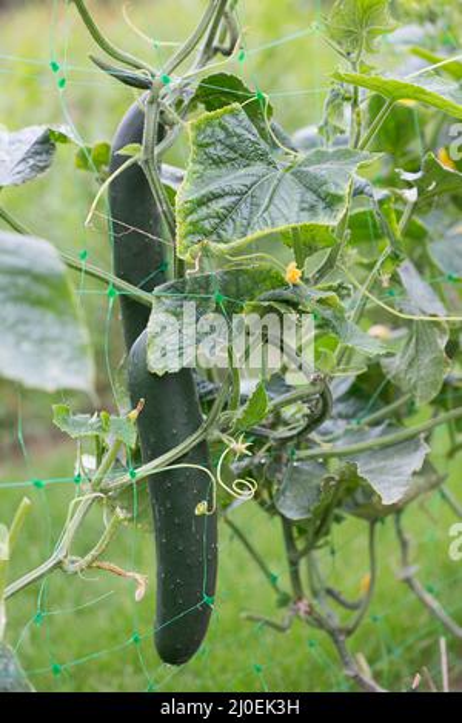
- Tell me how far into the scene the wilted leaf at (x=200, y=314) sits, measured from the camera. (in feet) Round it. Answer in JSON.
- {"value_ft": 4}
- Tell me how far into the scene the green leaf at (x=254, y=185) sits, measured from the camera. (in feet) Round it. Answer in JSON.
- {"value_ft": 4}
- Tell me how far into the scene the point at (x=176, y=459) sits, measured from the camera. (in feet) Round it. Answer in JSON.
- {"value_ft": 5}
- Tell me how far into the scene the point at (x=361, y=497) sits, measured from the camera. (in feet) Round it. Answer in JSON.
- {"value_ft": 6}
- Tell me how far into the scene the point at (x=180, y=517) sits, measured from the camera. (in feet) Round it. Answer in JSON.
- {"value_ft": 5}
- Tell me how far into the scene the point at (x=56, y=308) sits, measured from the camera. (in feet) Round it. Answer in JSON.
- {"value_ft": 3}
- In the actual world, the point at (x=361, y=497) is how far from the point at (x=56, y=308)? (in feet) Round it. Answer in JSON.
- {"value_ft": 3}
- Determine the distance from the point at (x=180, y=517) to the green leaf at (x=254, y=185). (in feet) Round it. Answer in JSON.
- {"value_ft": 1}
